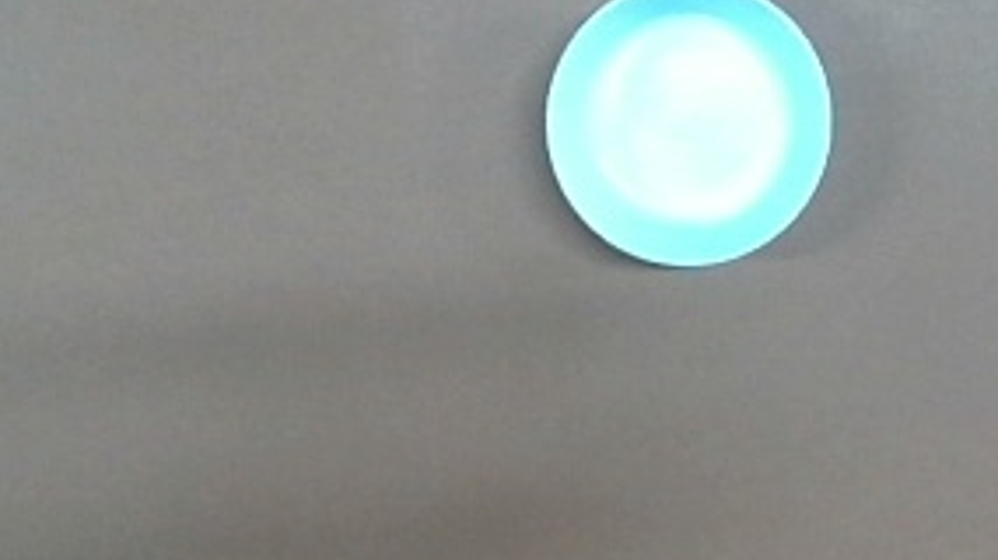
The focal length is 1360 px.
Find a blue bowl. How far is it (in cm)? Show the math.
Position in the image: (688, 120)
Edge pixels: (548, 120), (831, 120)
Size in pixels = 831 - 548 = 283 px
Real size ≈ 12.4 cm
Depth = focal length · real size / size in pixels = 1360 · 12.4 / 283 = 59.6 cm
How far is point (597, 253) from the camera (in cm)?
62.7
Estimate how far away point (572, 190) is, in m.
0.600
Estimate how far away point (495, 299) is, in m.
0.633
